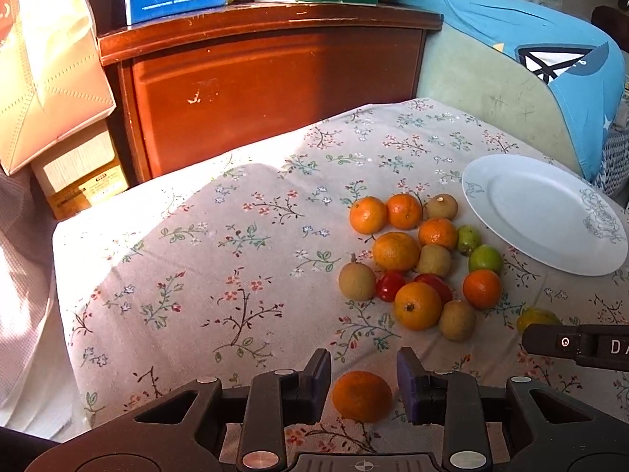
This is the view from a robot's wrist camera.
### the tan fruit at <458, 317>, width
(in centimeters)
about 2.4 cm

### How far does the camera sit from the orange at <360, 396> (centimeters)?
about 17.4 cm

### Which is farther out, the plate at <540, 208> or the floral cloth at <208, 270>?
the plate

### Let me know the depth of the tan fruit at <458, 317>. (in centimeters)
about 22.3 cm

